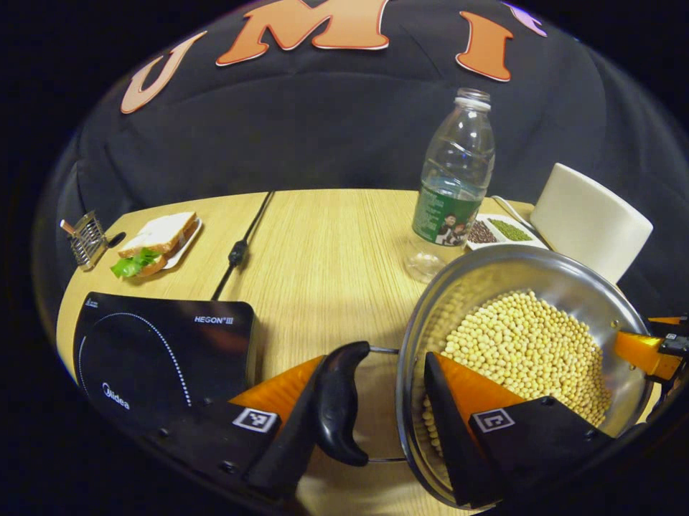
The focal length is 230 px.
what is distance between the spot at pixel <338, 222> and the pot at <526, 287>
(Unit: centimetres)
26.1 cm
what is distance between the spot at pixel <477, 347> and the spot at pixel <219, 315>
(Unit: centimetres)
21.3 cm
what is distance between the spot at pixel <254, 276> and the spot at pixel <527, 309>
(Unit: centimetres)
29.8 cm
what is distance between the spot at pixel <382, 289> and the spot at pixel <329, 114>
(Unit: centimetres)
34.9 cm
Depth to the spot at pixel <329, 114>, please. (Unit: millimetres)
332 mm
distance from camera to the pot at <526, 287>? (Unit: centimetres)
18.1 cm
